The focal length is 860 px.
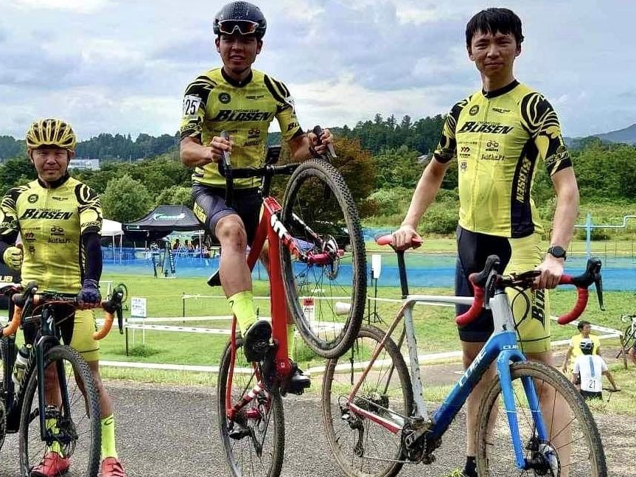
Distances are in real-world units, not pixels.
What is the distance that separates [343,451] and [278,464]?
31.1 inches

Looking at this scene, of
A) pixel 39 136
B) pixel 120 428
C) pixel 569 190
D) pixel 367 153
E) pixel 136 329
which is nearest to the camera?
pixel 569 190

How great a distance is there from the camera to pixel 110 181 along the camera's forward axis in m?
70.6

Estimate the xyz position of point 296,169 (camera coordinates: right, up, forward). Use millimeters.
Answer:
(-124, 392, 4870)

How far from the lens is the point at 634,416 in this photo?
6750 mm

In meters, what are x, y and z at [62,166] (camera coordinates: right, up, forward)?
(-1.67, 0.47, 5.51)

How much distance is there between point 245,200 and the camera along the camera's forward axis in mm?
5094

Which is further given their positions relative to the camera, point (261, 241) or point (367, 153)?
point (367, 153)

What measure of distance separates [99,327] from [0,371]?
810mm

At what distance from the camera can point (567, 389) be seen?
3.89m

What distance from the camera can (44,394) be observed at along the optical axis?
4890mm

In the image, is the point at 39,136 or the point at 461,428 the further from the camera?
the point at 461,428

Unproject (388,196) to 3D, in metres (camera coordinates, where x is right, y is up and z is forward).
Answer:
(4.41, 2.65, 54.84)

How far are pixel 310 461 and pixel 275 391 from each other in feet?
3.91

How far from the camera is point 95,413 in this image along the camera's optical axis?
451 cm

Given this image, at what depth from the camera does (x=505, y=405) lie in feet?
13.7

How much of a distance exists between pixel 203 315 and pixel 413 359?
24.6 metres

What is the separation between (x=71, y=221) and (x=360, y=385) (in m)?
2.11

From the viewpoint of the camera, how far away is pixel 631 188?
258 feet

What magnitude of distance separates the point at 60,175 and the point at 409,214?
2283 millimetres

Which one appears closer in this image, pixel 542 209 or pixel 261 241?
pixel 261 241

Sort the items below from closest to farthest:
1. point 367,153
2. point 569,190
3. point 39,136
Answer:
1. point 569,190
2. point 39,136
3. point 367,153

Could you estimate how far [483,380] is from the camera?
5034mm
